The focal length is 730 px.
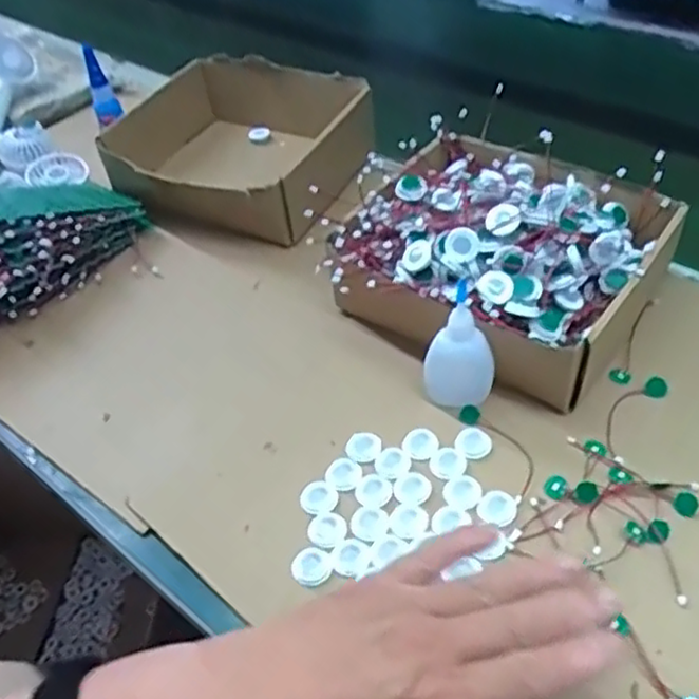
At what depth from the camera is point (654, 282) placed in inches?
22.28

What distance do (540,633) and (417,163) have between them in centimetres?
39.6

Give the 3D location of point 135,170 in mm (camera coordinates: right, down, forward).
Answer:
(-187, -157, 635)

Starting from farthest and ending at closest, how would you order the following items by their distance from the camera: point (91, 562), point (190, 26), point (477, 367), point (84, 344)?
point (190, 26), point (91, 562), point (84, 344), point (477, 367)

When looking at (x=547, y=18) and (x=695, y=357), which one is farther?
(x=547, y=18)

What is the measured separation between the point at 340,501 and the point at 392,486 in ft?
0.113

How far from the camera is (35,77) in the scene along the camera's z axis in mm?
861

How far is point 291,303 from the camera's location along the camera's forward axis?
0.628 metres

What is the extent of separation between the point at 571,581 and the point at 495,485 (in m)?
0.112

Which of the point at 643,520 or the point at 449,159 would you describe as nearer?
the point at 643,520

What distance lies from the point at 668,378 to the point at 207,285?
374mm

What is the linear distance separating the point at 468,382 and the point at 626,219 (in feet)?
0.629

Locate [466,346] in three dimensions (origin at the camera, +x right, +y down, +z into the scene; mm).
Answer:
(75, -2, 469)

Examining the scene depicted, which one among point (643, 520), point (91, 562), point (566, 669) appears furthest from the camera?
point (91, 562)

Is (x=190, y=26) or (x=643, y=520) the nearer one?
(x=643, y=520)

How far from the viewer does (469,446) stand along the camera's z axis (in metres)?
0.481

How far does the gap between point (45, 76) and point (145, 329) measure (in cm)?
47.7

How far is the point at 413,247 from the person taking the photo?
1.644ft

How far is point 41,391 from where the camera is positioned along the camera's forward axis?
555 mm

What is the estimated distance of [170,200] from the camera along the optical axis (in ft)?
2.131

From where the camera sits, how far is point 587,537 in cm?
42.3

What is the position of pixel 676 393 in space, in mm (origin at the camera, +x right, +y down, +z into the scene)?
(226, 30, 503)

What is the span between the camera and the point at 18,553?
4.159 feet
